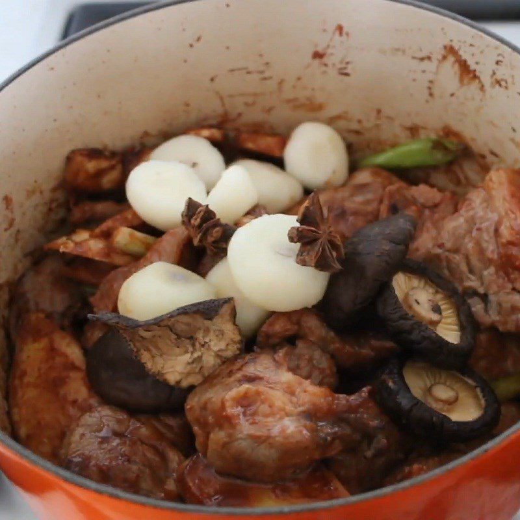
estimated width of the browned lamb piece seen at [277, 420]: 1.7 inches
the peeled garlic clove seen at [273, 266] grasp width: 1.5 inches
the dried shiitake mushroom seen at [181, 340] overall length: 2.2 inches
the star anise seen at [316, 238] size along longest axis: 1.1 inches
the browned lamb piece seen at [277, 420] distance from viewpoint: 14.5 inches
